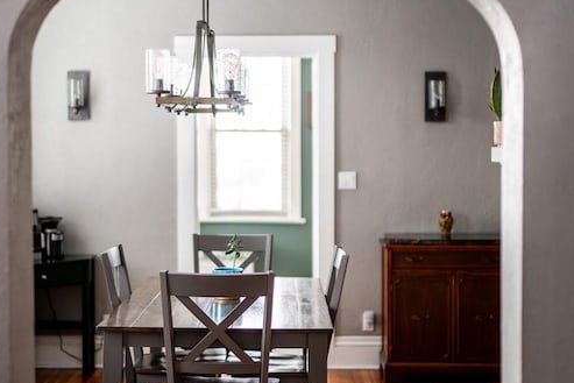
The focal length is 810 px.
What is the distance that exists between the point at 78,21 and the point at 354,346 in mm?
2747

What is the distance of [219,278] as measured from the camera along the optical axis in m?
2.90

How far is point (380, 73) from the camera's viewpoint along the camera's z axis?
17.1 feet

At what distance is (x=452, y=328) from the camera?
16.2 feet

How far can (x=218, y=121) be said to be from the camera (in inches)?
267

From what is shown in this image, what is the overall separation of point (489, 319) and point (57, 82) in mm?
3089

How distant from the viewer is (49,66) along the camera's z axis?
519 cm

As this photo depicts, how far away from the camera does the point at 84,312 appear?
200 inches

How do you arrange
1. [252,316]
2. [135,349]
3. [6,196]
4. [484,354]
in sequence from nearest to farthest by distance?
[6,196] → [252,316] → [135,349] → [484,354]

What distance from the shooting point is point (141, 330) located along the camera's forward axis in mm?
3148

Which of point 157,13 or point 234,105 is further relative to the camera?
point 157,13

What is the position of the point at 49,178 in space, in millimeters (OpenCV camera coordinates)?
(-1545, -83, 5228)

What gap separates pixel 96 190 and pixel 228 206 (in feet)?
5.86

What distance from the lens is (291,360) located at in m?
3.59

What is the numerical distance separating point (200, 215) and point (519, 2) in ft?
16.6

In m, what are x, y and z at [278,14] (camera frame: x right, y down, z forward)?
(-0.05, -1.13, 5.15)

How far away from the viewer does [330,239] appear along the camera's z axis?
5.23m

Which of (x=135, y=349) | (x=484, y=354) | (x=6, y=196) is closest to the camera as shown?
(x=6, y=196)

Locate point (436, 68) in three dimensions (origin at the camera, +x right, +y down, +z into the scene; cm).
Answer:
(95, -79, 520)

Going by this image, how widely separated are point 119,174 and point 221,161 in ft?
5.64

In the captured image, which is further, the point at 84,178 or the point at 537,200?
the point at 84,178

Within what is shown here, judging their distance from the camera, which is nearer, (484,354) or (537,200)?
(537,200)

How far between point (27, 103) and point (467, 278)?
343cm
